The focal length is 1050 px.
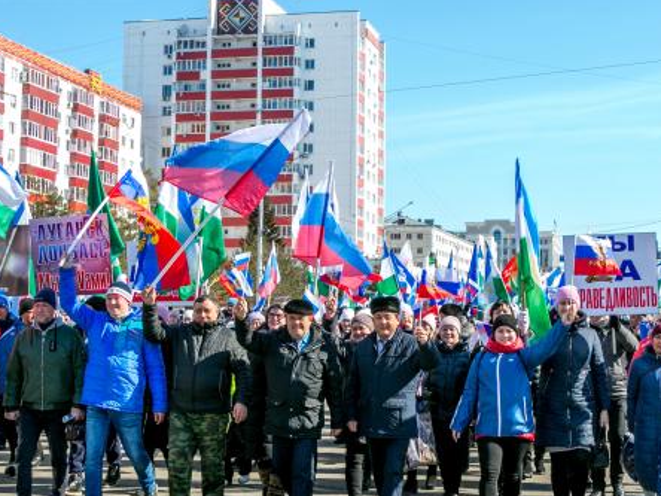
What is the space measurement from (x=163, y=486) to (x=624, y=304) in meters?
5.12

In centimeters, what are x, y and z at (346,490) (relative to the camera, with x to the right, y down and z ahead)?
(16, 244, 1057)

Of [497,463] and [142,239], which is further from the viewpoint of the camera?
[142,239]

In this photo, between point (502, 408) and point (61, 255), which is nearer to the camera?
point (502, 408)

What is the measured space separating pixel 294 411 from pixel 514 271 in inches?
738

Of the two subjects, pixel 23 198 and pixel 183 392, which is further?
pixel 23 198

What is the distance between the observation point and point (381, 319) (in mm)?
8642

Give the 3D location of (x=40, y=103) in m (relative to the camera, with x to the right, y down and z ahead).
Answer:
(-21.56, -10.75, 79.06)

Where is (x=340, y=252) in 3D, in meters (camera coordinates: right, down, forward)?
(0.17, 0.08, 18.00)

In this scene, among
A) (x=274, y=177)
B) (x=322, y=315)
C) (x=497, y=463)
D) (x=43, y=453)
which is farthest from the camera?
(x=322, y=315)

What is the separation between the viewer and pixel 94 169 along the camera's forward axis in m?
14.2

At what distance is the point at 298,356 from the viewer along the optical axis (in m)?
8.55

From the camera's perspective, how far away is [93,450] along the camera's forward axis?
8579 millimetres

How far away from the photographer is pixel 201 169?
420 inches

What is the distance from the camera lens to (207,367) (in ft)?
28.6

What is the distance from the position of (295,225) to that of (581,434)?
1072 centimetres

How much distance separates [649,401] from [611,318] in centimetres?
234

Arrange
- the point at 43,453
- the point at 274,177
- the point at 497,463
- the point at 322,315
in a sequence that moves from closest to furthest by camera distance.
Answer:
the point at 497,463 < the point at 274,177 < the point at 43,453 < the point at 322,315

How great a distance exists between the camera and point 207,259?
1589 centimetres

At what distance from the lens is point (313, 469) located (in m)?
8.41

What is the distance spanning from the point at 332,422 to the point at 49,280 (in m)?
4.31

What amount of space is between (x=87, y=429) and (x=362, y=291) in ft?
65.1

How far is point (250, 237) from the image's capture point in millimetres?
79386
